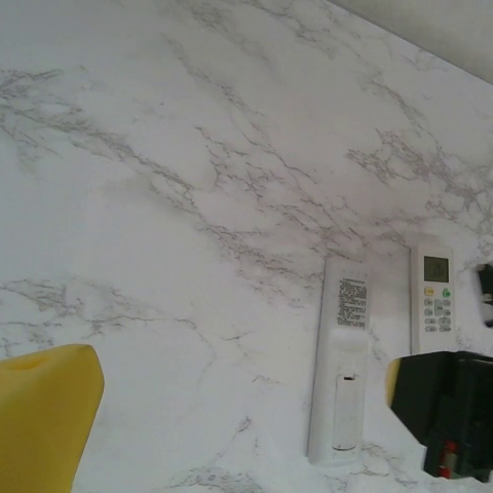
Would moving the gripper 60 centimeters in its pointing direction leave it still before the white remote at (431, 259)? No.
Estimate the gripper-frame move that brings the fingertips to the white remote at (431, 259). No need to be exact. Right by 14 centimeters, down by 15 centimeters, forward by 30 centimeters.
